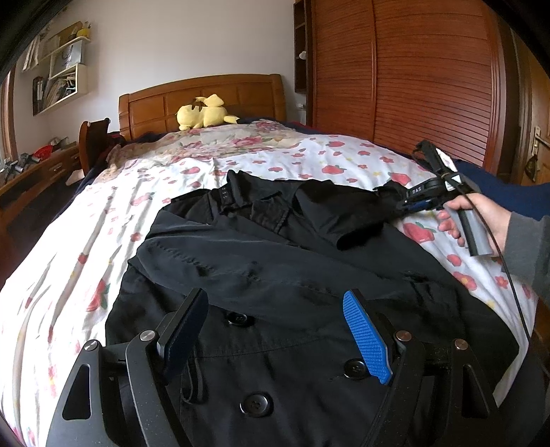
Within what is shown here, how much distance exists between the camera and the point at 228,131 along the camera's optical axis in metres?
1.233

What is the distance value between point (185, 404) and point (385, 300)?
191mm

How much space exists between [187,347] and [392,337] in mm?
82

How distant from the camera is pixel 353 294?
0.102 m

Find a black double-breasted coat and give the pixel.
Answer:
[277, 263]

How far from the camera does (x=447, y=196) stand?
0.855 ft

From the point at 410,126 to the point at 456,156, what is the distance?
11.08 inches

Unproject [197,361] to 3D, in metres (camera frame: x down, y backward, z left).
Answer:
(0.108, -0.145, 0.061)

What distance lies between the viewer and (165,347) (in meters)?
0.064

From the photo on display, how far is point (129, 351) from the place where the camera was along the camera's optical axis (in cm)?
5.7

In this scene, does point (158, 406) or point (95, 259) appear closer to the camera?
point (158, 406)

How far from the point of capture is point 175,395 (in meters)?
0.117

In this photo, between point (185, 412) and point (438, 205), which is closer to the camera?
point (185, 412)

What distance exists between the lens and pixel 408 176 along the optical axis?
42.0 centimetres

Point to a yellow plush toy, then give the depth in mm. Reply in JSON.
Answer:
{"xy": [203, 116], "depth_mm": 1371}

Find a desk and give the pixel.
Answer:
[34,174]

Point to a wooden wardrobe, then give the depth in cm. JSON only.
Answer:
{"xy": [419, 82], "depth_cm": 69.9}

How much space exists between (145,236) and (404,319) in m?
0.374

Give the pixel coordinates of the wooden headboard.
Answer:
(224, 93)

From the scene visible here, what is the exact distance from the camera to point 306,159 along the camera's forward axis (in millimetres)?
592

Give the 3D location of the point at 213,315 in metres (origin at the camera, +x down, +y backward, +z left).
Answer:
(0.084, -0.187, 0.056)

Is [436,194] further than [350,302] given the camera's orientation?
Yes
